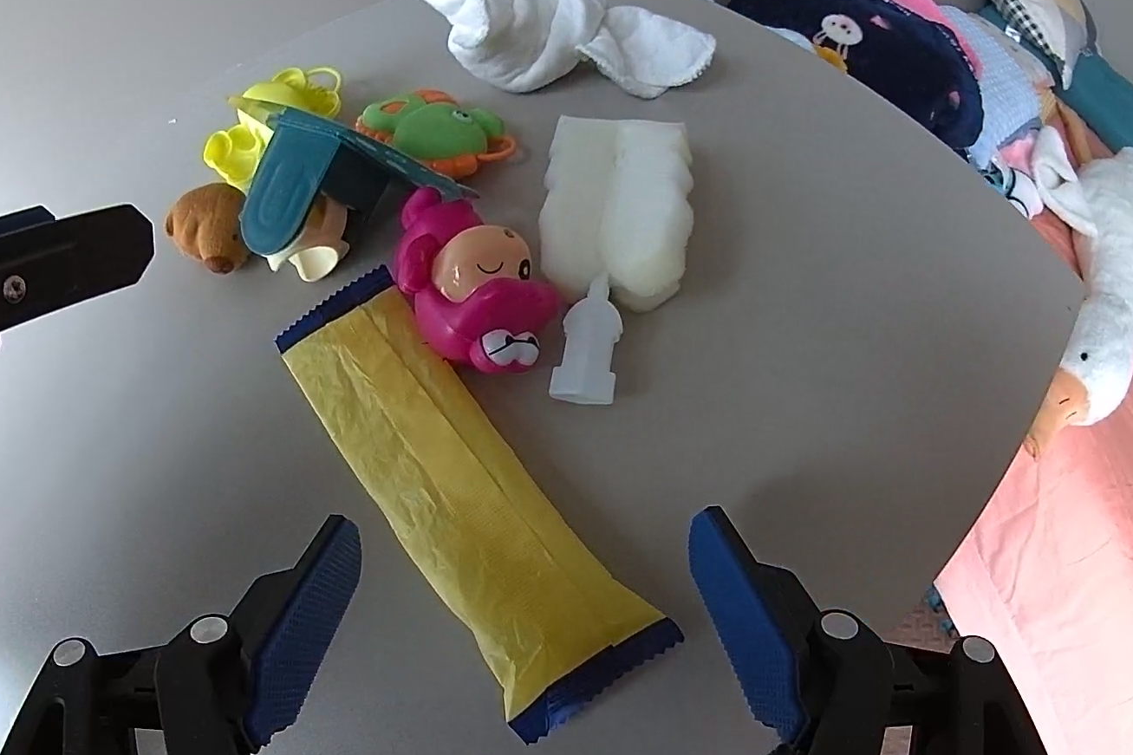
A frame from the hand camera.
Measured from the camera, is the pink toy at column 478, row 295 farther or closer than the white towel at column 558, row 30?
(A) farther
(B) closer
(B)
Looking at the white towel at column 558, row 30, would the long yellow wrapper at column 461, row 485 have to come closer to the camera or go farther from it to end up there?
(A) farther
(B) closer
(A)
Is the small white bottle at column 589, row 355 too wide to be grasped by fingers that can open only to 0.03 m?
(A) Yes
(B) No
(B)
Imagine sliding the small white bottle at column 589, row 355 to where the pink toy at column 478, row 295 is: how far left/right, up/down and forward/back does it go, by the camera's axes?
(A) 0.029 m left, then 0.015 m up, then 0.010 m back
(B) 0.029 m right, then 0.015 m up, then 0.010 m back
(A)
